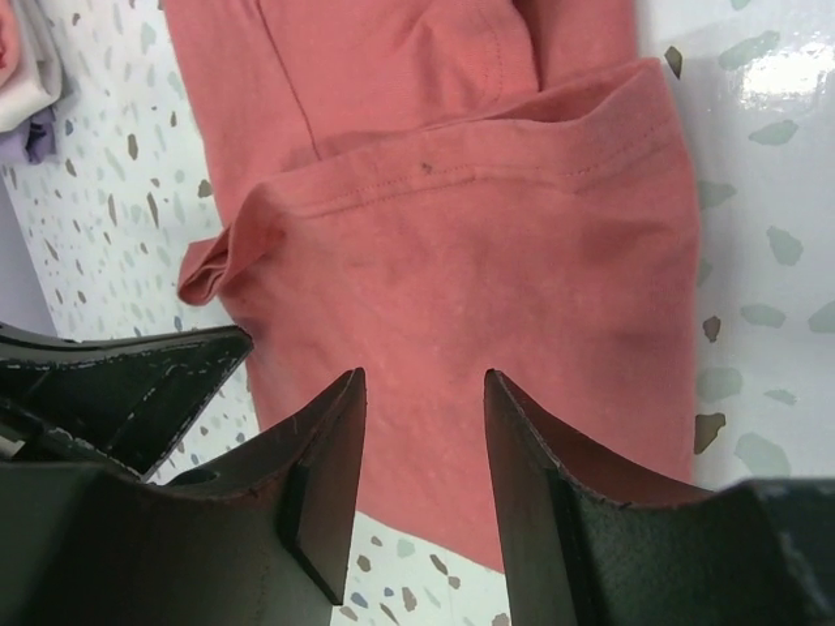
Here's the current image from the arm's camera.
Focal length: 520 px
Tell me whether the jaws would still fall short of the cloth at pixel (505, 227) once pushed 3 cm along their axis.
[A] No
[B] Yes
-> B
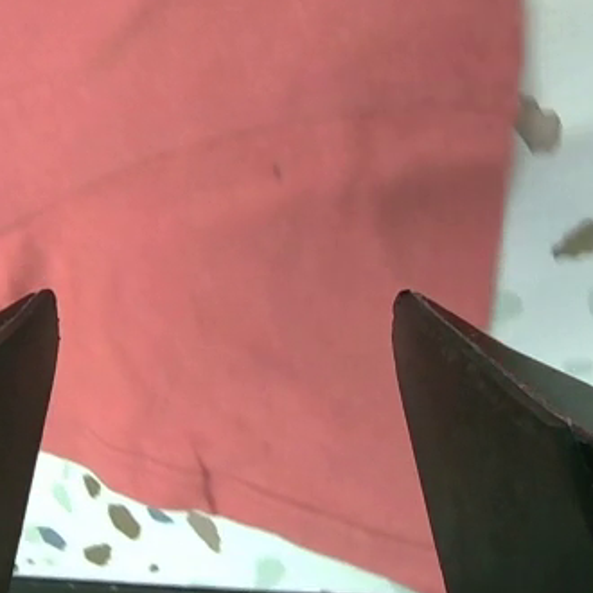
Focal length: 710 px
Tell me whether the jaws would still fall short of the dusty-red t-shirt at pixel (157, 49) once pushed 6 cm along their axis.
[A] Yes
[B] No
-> A
